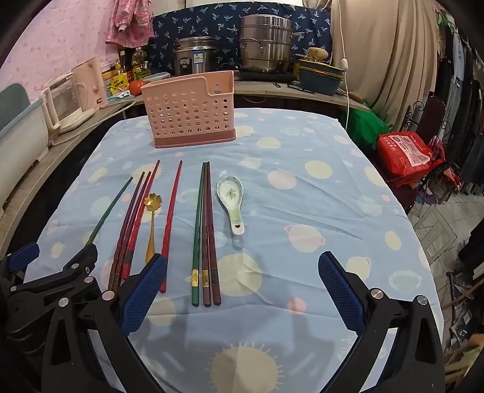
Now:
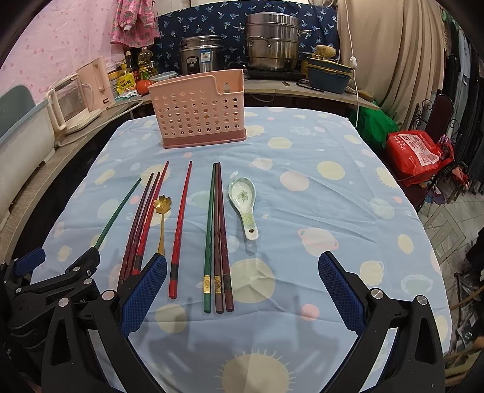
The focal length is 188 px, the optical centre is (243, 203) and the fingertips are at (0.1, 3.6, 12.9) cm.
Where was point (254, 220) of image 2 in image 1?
[240, 216]
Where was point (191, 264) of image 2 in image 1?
[180, 258]
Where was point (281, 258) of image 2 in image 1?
[268, 253]
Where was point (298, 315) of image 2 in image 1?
[285, 308]
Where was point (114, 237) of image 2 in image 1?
[106, 233]
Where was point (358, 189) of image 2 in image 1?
[346, 187]
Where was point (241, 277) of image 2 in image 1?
[228, 271]
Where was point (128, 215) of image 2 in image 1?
[119, 213]
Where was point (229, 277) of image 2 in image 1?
[216, 271]
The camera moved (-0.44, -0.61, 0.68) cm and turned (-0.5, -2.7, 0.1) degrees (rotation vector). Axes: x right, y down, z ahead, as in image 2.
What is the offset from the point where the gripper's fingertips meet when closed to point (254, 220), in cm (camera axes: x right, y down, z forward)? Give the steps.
Same point in image 1: (240, 216)
Lens distortion: small
Corrected for the turn = (240, 216) rotated by (0.5, 2.7, -0.1) degrees = (249, 214)
Shift in y = 214 - 220 = -6 px, too small to triangulate
Depth by eye ≈ 23.1 cm
Right of the camera = (x - centre x) · depth / focal length = (254 - 243) · 23.1 / 188 = 1.4 cm
Down from the camera = (y - centre y) · depth / focal length = (220 - 203) · 23.1 / 188 = 2.1 cm
From the fingertips = (right, down, depth) - fingertips = (1.4, 2.1, 23.1) - (0.1, 3.6, 12.9) = (1.3, -1.5, 10.2) cm
Would the fingertips close on that exact spot? no
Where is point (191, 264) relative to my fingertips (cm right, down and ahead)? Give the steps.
Same point in image 1: (180, 258)
Lens distortion: small
Corrected for the turn = (180, 258) rotated by (0.5, 2.7, -0.1) degrees = (190, 256)
Shift in y = 256 - 264 = -8 px, too small to triangulate
Depth by eye ≈ 20.0 cm
Right of the camera ≈ -5.9 cm
Down from the camera ≈ 6.9 cm
From the fingertips = (right, down, depth) - fingertips = (-5.9, 6.9, 20.0) - (0.1, 3.6, 12.9) = (-6.0, 3.3, 7.1) cm
Would the fingertips close on that exact spot? no
